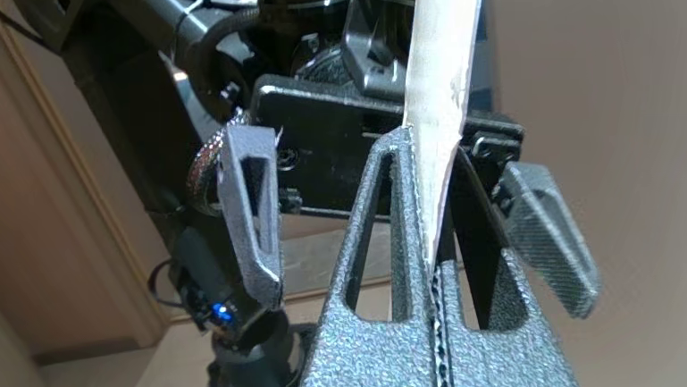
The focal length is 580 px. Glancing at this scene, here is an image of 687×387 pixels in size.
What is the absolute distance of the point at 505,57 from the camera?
103.8 centimetres

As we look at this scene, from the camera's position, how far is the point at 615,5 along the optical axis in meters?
0.589

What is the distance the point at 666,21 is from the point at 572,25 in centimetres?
21.9

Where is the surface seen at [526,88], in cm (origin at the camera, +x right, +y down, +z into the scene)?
(31.1, -17.7, 96.3)

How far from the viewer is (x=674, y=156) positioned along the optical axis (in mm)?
546

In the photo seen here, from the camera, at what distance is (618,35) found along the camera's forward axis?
600 mm

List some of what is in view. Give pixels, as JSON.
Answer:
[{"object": "thin card", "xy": [447, 35]}]

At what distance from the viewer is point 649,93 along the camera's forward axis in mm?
566

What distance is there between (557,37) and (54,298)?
150.5cm

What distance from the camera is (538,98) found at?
2.988 feet

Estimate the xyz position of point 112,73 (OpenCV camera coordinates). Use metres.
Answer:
(-0.175, -0.091, 0.436)

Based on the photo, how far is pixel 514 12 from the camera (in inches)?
36.75

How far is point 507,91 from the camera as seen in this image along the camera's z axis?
1.081 m
